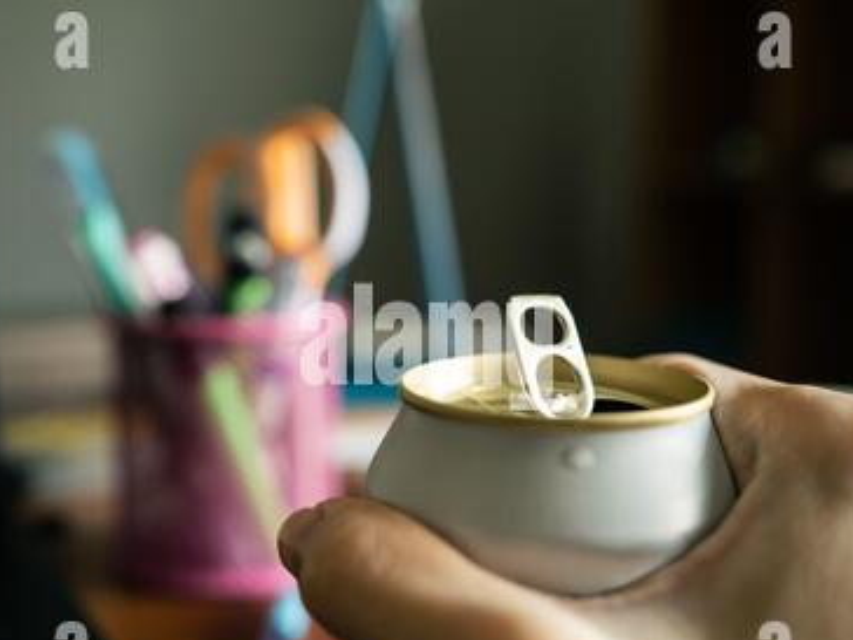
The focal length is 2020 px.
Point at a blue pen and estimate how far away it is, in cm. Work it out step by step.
Position in the image: (97, 219)
Endpoints: (66, 130), (130, 312)
Apparent size = sqrt((130 - 66)^2 + (312 - 130)^2) = 193 px
True size: about 6.4 cm
Depth = focal length * true size / apparent size = 2020 * 6.4 / 193 = 67.0 cm
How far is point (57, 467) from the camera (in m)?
0.75
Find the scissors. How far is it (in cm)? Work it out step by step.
Position in the image: (284, 198)
Endpoints: (183, 212), (366, 186)
Apparent size = sqrt((366 - 183)^2 + (212 - 186)^2) = 185 px
True size: about 6.0 cm
Depth = focal length * true size / apparent size = 2020 * 6.0 / 185 = 65.5 cm
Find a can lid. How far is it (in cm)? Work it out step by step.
Position in the image: (512, 406)
Endpoints: (401, 387), (713, 397)
Apparent size = sqrt((713 - 401)^2 + (397 - 387)^2) = 312 px
True size: about 6.3 cm
Depth = focal length * true size / apparent size = 2020 * 6.3 / 312 = 40.8 cm
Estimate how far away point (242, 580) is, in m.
0.62
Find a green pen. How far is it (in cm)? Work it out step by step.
Position in the image: (242, 444)
Endpoints: (214, 364), (275, 533)
Apparent size = sqrt((275 - 214)^2 + (533 - 364)^2) = 180 px
True size: about 5.5 cm
Depth = focal length * true size / apparent size = 2020 * 5.5 / 180 = 61.7 cm
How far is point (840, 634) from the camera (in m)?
0.39
